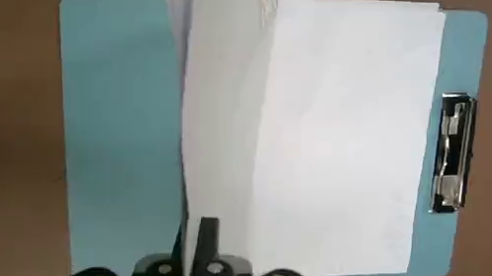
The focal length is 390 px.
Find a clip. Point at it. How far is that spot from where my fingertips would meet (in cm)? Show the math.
Where the fingertips would meet: at (202, 238), depth ≈ 15.6 cm
Clip: at (453, 154), depth ≈ 30.3 cm
Forward = object depth - fingertip depth = 30.3 - 15.6 = 14.7 cm
Right of the fingertips ≈ 19.2 cm
Down from the fingertips ≈ -1.8 cm
Straight-line distance = √(forward² + right² + down²) = √(14.7² + 19.2² + (-1.8)²) = 24.2 cm
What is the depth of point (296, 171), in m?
0.289
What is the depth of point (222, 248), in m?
0.288
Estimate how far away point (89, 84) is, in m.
0.258
